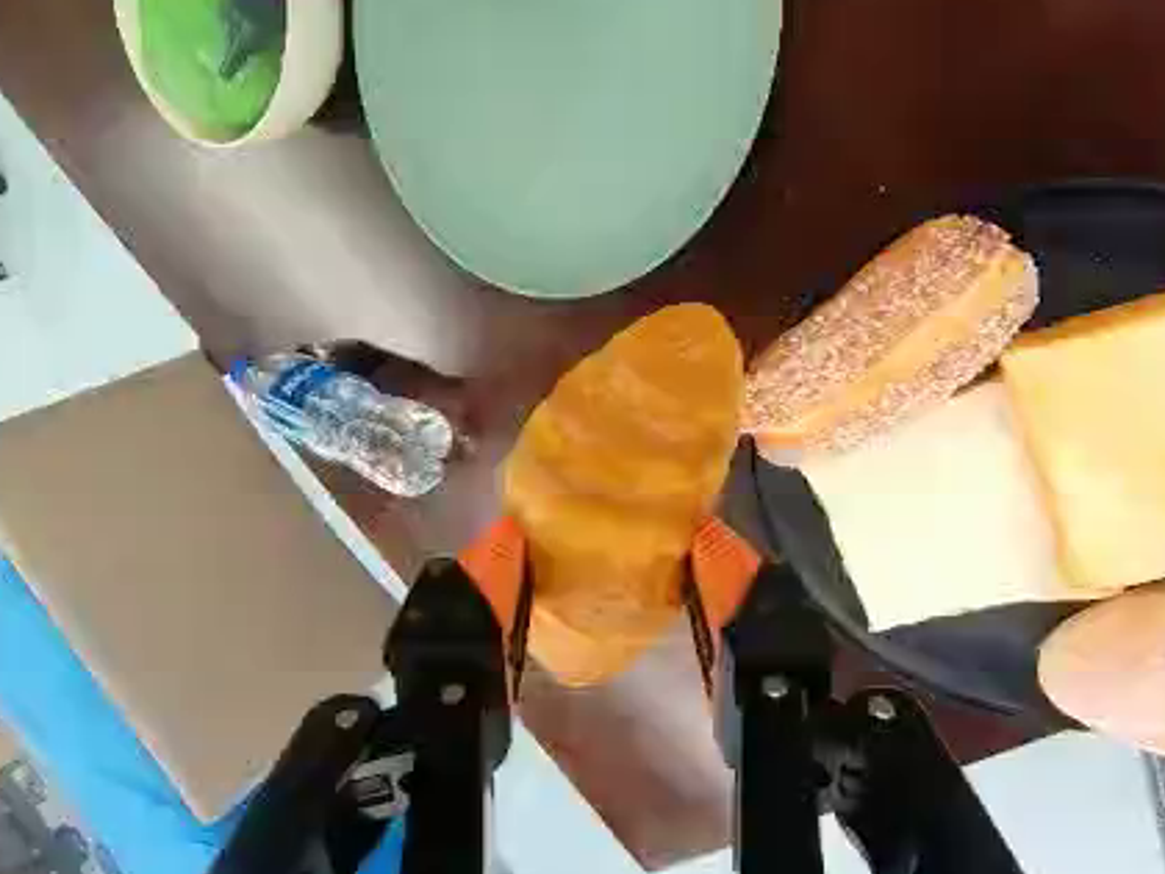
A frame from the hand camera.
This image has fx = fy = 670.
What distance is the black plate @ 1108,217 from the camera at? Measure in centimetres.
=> 26.4
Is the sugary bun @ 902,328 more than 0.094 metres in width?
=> no
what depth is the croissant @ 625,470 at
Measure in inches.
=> 6.5
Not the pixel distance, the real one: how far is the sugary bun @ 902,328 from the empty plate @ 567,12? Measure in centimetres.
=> 23.7
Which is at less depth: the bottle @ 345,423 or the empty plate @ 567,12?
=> empty plate
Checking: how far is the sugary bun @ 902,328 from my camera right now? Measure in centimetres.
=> 25.8
